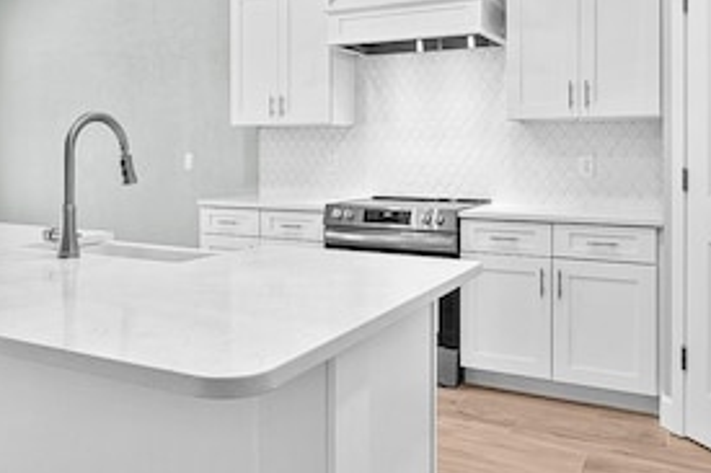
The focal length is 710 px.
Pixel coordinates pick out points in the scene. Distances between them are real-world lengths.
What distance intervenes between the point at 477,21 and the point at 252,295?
2.60 meters

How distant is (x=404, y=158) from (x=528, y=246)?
1.19 metres

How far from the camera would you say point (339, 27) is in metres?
4.08

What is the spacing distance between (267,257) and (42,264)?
2.05 feet

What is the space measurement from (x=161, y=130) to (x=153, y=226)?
760mm

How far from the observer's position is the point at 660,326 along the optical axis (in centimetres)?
334

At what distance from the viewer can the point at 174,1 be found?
17.6ft

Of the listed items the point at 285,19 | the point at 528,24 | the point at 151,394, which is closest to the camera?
the point at 151,394

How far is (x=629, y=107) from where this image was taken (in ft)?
11.5

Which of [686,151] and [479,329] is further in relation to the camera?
[479,329]

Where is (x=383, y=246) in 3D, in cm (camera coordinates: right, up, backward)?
(15, -4, -389)

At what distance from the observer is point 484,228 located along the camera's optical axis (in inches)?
146

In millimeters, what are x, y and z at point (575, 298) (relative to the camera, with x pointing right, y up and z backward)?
(1074, -289, -3524)

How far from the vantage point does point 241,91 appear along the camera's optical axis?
468 centimetres

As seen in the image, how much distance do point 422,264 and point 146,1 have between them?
4.43 m

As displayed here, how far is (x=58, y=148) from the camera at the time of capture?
6161mm

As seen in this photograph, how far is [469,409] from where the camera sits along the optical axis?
3531mm

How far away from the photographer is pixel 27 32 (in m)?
6.18

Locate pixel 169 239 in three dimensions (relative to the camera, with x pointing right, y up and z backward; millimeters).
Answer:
(-1457, 1, -5620)

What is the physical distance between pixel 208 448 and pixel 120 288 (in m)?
0.46

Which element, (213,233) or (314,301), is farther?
(213,233)

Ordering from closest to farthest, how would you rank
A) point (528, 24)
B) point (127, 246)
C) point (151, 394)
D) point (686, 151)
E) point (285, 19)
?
point (151, 394) → point (127, 246) → point (686, 151) → point (528, 24) → point (285, 19)

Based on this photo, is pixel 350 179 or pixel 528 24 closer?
pixel 528 24
